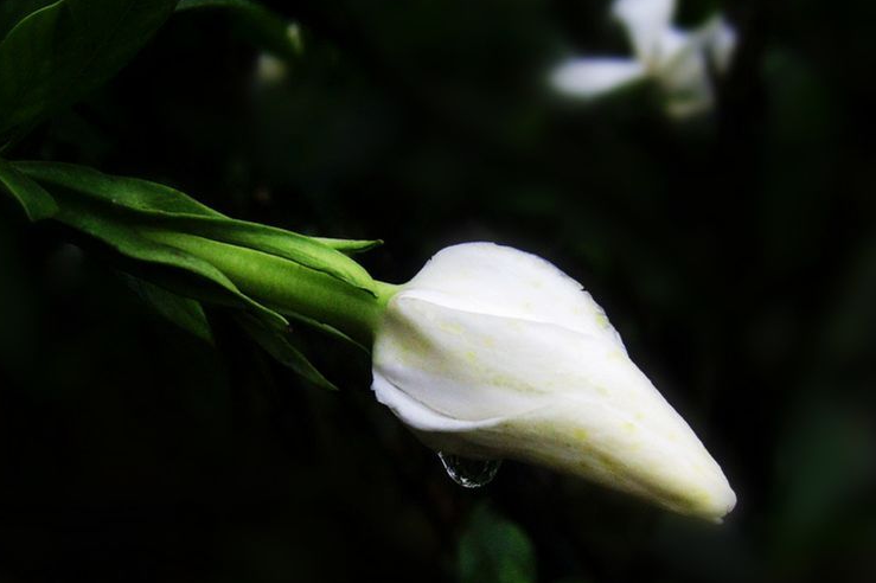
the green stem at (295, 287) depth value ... 17.8 cm.
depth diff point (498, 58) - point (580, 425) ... 16.1 cm.
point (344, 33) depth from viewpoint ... 26.7 cm.
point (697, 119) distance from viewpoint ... 31.4 cm.
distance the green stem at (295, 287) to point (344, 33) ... 10.0 cm.
